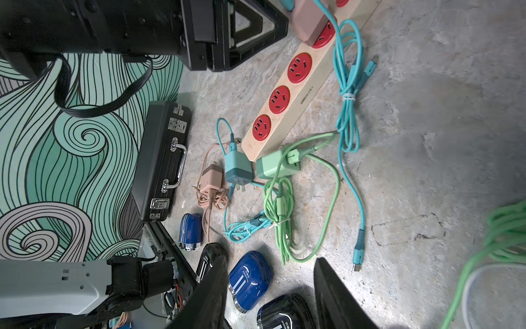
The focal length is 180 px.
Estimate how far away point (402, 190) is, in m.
0.176
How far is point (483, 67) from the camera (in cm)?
15.1
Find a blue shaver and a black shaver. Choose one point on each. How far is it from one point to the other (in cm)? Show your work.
Blue shaver: pixel (250, 280), depth ≈ 24.9 cm
Black shaver: pixel (284, 313), depth ≈ 20.7 cm
Offset across the image ≈ 4.3 cm
Depth offset = 24.9 − 20.7 = 4.2 cm
Distance = √(offset across the image² + depth offset²) = √(4.3² + 4.2²) = 6.0 cm
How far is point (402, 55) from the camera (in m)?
0.191
